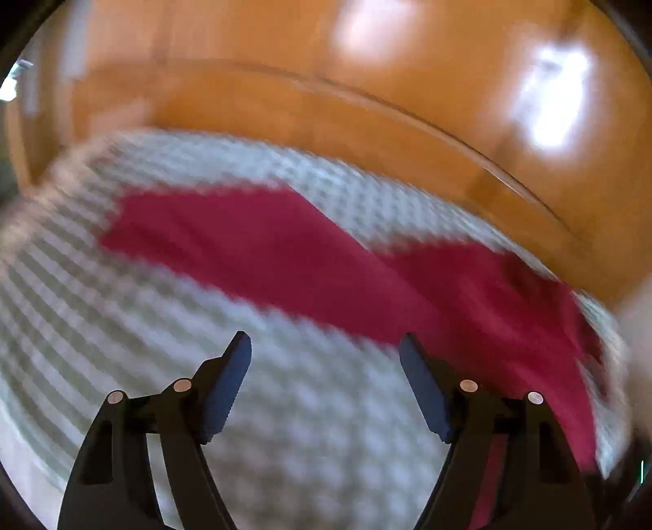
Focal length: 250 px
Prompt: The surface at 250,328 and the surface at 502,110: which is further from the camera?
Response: surface at 502,110

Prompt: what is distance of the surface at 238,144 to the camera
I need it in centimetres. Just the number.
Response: 37.9

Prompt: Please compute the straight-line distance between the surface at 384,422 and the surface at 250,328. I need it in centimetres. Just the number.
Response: 13.7

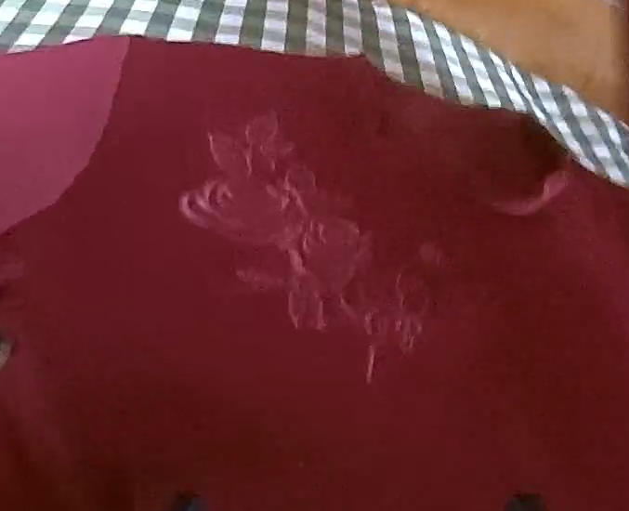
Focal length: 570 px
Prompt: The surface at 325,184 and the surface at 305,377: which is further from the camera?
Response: surface at 325,184

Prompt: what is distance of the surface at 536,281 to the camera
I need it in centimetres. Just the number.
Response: 26.4

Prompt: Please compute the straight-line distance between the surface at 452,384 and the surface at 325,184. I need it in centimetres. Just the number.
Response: 10.3

